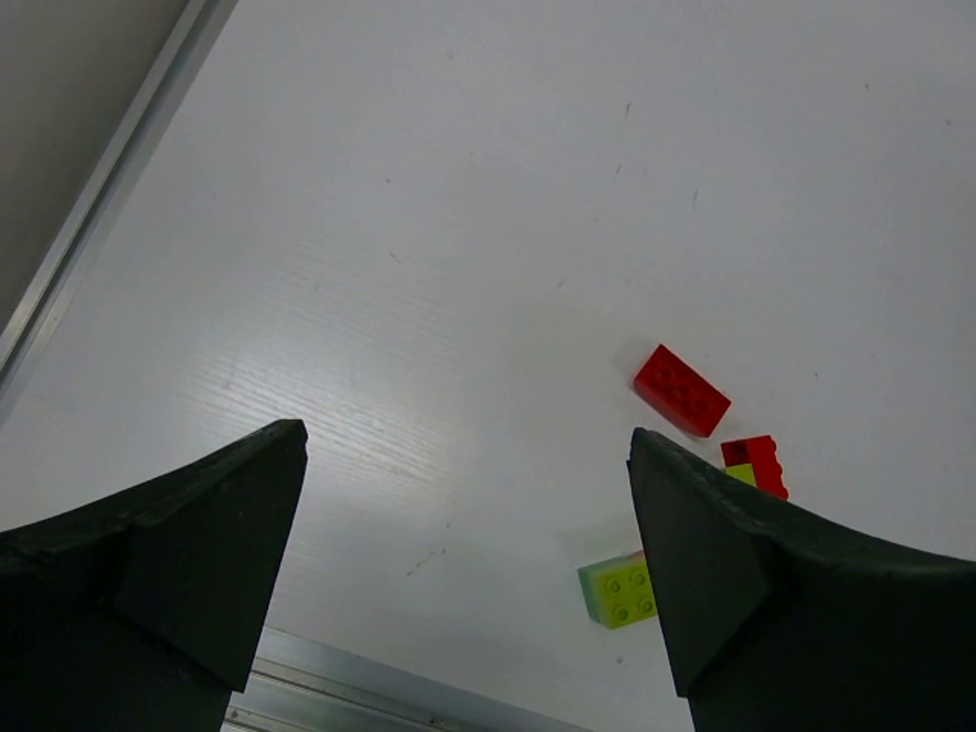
Operator: Ignore everything else; how wide is the red lego at (665, 382)? Spell it out.
Robot: four centimetres
Operator: What is the longest measurement of the red lego at (665, 382)? Spell it out.
Robot: six centimetres
Operator: Length of the straight line joining the yellow-green lego at (618, 593) and the red lego at (665, 382)? Spell it out.
Robot: fourteen centimetres
